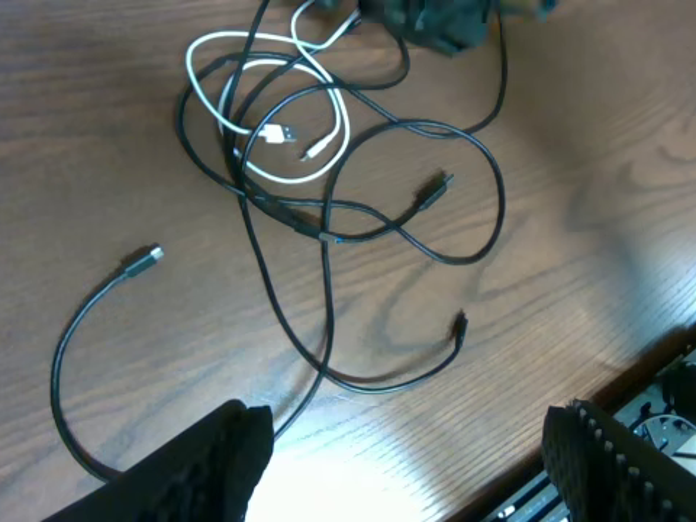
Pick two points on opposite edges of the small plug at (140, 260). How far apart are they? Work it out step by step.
Physical size ~ 2.8 cm
Endpoints: (124, 270), (161, 248)
Size in the image = sqrt((161 - 124)**2 + (270 - 248)**2) = 43 px
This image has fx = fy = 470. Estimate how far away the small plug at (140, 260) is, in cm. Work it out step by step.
Depth = focal length * physical size / size in the image = 470 * 2.8 / 43 = 30.6 cm
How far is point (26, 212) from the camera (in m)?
0.311
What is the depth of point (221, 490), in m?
0.081
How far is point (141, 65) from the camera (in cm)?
35.2
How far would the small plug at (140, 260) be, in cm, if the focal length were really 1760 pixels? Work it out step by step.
Depth = focal length * physical size / size in the image = 1760 * 2.8 / 43 = 114.6 cm
